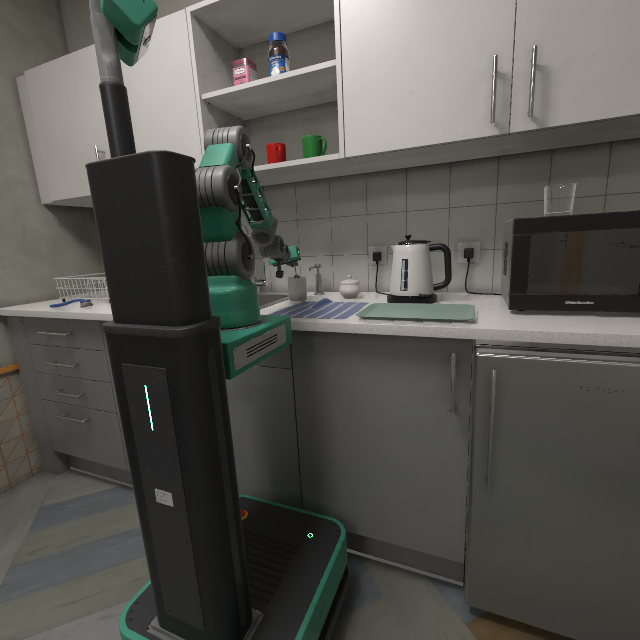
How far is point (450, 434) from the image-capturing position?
3.390 ft

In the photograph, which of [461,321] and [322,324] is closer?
[461,321]

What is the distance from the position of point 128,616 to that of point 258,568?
329 millimetres

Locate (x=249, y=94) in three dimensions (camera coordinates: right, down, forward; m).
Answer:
(-0.271, -0.866, 1.377)

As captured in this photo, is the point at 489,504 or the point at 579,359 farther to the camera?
the point at 489,504

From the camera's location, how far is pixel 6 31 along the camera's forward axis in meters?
1.743

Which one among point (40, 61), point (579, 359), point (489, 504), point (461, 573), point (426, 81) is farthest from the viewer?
point (40, 61)

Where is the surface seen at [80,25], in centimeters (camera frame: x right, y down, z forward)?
(-129.6, -159.3, 193.9)

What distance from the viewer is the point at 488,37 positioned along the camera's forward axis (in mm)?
1003

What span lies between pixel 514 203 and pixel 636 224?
0.508 m

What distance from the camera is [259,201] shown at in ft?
3.393

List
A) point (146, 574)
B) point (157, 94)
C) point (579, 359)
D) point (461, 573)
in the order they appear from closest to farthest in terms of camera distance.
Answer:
point (579, 359) < point (461, 573) < point (146, 574) < point (157, 94)

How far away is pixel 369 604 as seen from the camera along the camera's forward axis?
1.150 m

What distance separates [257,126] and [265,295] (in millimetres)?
772

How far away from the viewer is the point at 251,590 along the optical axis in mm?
948

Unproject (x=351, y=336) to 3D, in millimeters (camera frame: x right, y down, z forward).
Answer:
(95, 50, 1087)

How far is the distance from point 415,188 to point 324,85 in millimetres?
519

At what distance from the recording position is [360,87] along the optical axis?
115.9 cm

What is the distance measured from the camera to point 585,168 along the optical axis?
1242 millimetres

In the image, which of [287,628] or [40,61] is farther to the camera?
[40,61]

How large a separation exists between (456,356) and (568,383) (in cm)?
25.8

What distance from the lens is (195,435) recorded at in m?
0.671

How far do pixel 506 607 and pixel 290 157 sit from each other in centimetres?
179.5
